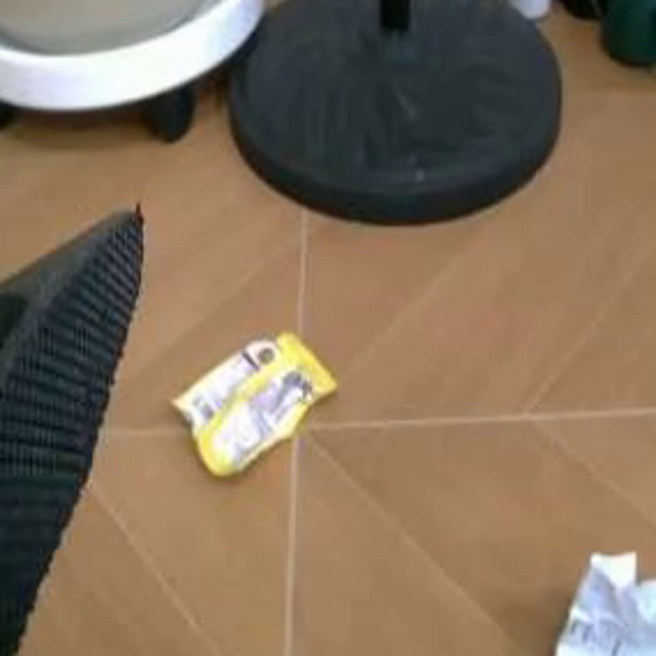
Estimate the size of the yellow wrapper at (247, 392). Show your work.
True span ~ 8.4 cm
Opposite edges: (224, 361), (282, 439)
Span in pixels = sqrt((282 - 224)**2 + (439 - 361)**2) = 97 px
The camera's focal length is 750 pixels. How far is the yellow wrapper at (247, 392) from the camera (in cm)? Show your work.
Depth = focal length * true span / span in pixels = 750 * 8.4 / 97 = 64.9 cm
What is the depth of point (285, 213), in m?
0.830
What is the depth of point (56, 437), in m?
0.090
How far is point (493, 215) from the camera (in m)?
0.827
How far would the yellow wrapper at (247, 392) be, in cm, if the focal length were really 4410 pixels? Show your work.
Depth = focal length * true span / span in pixels = 4410 * 8.4 / 97 = 381.9 cm
